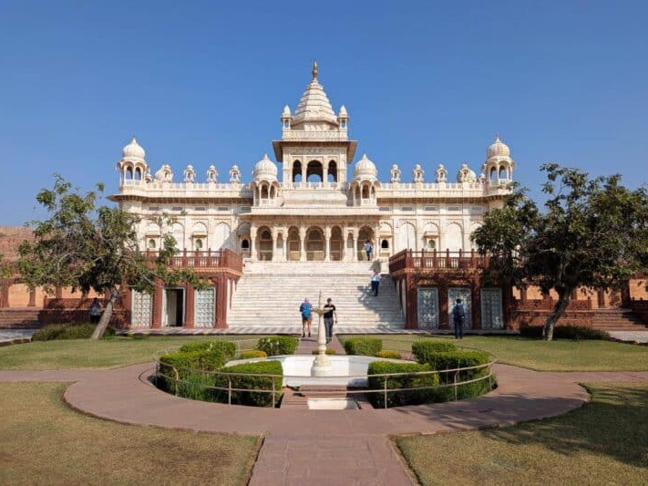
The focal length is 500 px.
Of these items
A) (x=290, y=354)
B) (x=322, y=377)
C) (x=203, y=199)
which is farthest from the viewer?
(x=203, y=199)

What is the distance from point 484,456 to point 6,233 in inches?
3328

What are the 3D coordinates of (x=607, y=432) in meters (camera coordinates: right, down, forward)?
(3.61, 2.41, 6.53)

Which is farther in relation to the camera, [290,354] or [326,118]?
[326,118]

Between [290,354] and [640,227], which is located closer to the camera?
[290,354]

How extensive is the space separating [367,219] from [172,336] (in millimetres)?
26364

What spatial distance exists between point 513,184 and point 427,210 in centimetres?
2901

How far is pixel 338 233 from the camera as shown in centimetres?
4815

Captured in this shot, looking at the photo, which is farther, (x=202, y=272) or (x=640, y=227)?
(x=202, y=272)

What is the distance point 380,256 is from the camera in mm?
48390

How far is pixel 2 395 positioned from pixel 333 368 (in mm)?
6761

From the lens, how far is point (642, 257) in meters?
19.6

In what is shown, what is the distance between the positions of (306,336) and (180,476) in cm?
1539

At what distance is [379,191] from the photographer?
5017cm

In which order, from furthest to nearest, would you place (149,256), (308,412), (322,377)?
1. (149,256)
2. (322,377)
3. (308,412)

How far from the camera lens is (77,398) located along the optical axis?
8.32 metres

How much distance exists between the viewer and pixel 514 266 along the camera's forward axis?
71.2 ft

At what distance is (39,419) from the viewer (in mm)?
7007

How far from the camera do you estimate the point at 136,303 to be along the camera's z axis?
84.9 ft

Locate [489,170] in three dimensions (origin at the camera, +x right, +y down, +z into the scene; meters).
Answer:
(16.27, -7.07, 50.01)

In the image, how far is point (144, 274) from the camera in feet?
67.0

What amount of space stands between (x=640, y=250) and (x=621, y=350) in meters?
5.07

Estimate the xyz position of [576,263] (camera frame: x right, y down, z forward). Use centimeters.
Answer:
(998, 83, 2024)
